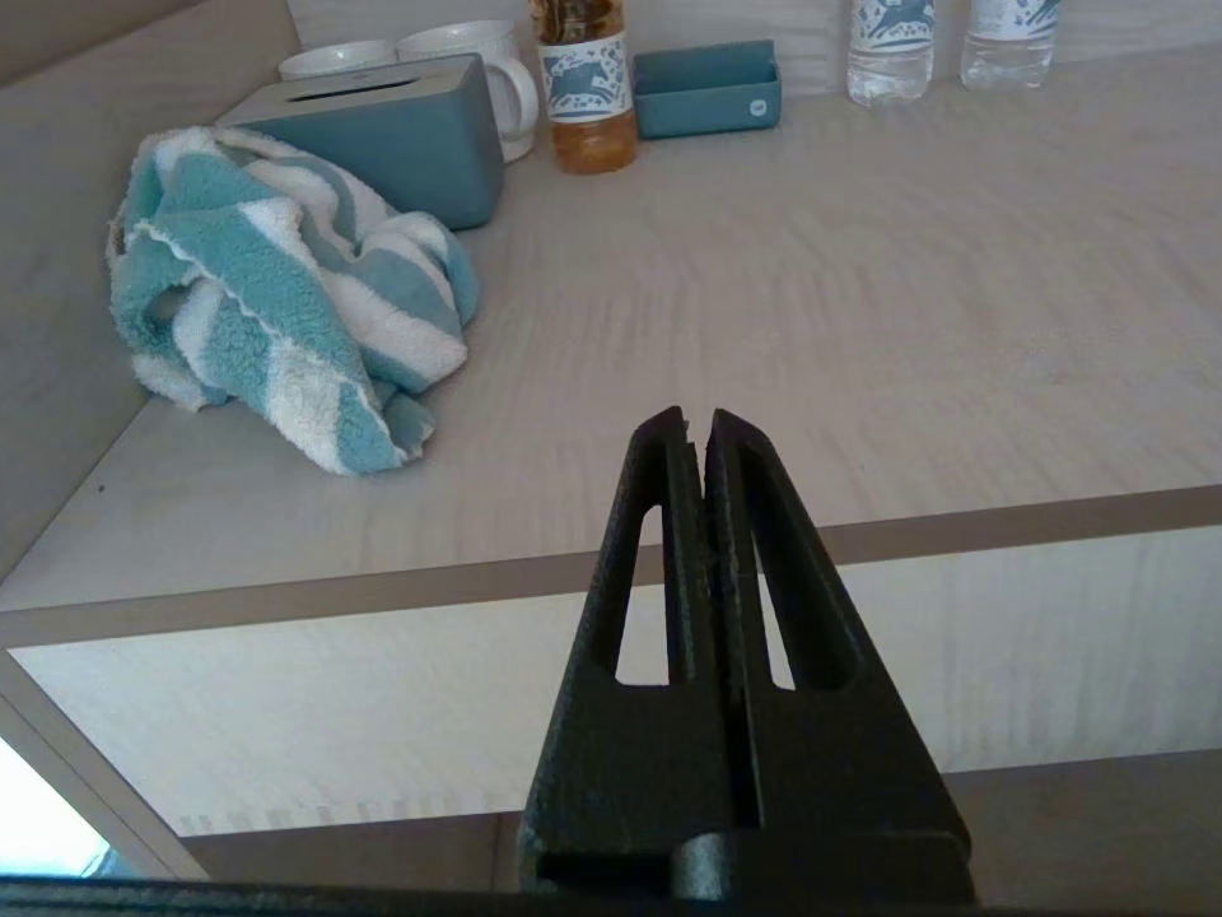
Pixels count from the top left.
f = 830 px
The span of the cloth at <294, 294> from edge to edge is 183 mm.
In this image, the depth of the cloth at <294, 294> is roughly 339 mm.
